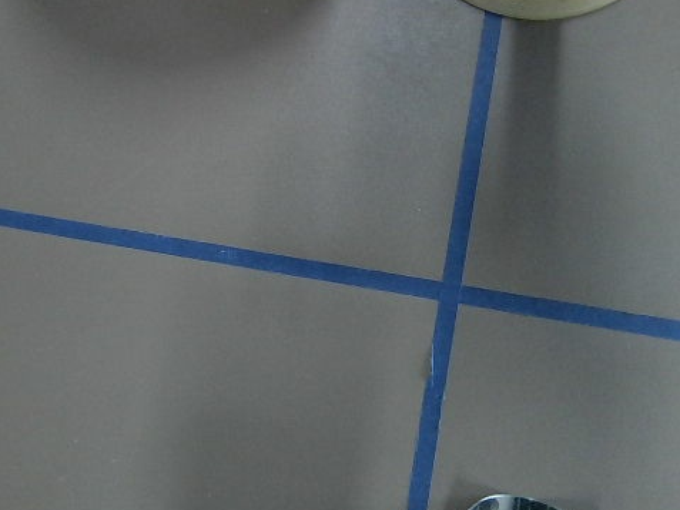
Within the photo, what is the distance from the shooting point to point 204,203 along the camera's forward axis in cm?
36.4

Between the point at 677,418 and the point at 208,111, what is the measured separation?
29.4cm

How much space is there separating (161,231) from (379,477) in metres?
0.18

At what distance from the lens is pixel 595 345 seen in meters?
0.34

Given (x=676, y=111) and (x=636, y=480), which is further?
(x=676, y=111)

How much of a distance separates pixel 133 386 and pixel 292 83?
190 millimetres

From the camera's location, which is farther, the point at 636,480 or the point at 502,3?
the point at 502,3

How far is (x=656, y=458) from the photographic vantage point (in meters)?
0.33

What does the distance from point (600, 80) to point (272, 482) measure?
0.28 metres

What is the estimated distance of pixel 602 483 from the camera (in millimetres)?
333

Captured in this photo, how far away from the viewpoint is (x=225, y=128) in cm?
37.1

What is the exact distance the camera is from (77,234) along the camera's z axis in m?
0.36

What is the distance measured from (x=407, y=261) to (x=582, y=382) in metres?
0.11

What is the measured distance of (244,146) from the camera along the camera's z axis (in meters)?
0.37

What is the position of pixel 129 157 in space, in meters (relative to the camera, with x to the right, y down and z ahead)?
(-0.121, -0.056, 0.370)

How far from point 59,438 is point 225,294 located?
11.8cm

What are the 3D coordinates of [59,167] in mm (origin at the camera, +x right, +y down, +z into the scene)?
(-162, -51, 371)

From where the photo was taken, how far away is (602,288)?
13.73 inches

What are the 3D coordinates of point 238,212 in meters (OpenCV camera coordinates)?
(-0.056, -0.023, 0.363)

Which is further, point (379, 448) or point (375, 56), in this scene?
point (375, 56)

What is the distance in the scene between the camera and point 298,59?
0.38 m
